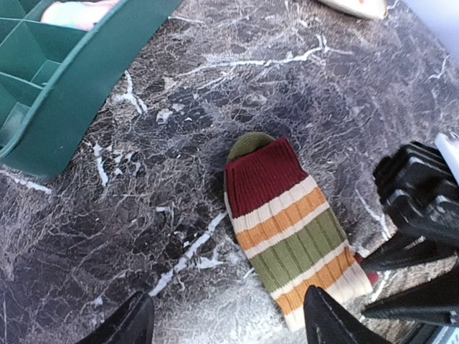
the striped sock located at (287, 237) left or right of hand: right
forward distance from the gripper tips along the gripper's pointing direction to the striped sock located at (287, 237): 84mm
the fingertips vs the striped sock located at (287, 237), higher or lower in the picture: lower
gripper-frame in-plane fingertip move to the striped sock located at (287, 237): right 47mm, down 35mm
